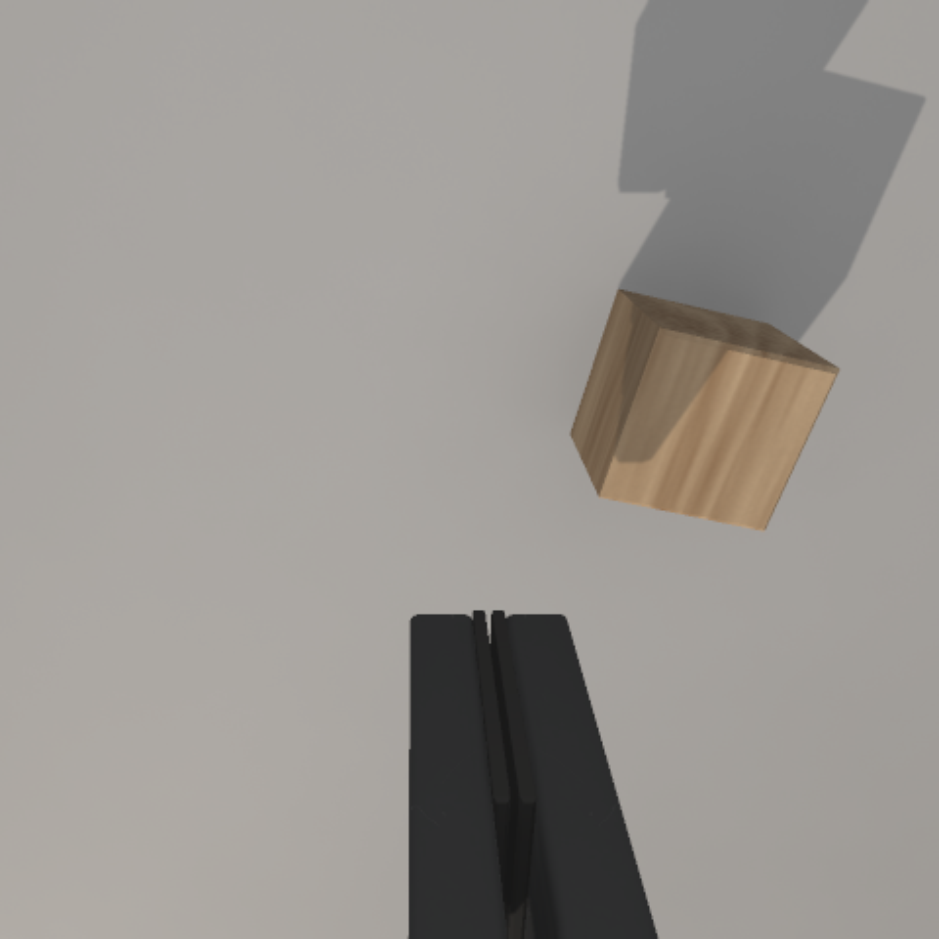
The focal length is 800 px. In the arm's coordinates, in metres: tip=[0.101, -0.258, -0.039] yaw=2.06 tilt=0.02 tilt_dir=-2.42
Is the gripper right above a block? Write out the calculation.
Block: at (697, 409)
Spot straight below the gripper: (464, 503)
Gap right in the picture ≈ 0.033 m
Gap up in the picture ≈ 0.031 m
Picture right, in the arm's axes = (cos(yaw), sin(yaw)) = (cos(2.06), sin(2.06)) = (-0.470, 0.883)
Picture up, in the arm's axes = (-sin(yaw), cos(yaw)) = (-0.883, -0.470)
Move = gap right × picture right + gap up × picture up = 0.033 × (-0.470, 0.883) + 0.031 × (-0.883, -0.470) = (-0.043, 0.015) m
Goal = tip + move = (0.101, -0.258) + (-0.043, 0.015) = (0.058, -0.243) m
Length of the move = √((-0.043)² + 0.015²) = 0.046 m
Lined up (within 0.02 m)? 0.046 ≥ 0.02, so no
